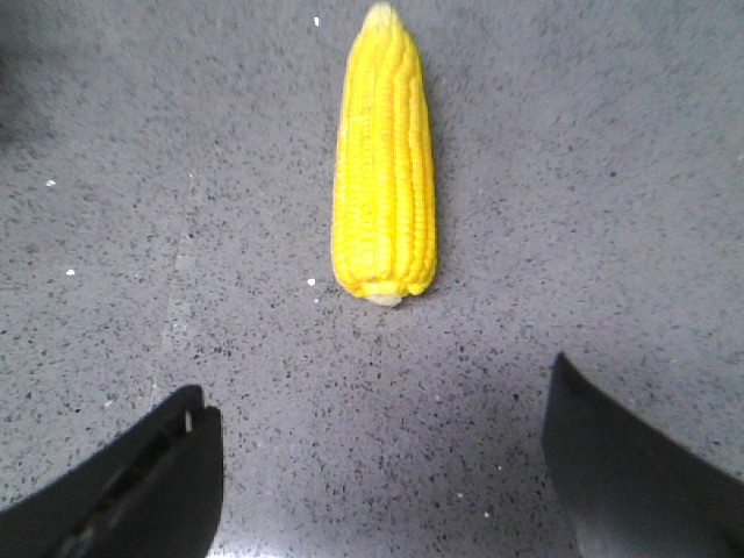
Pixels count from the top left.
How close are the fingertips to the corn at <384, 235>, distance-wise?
15.2cm.
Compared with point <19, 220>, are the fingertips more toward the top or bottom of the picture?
Bottom.
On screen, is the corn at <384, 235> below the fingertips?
No.
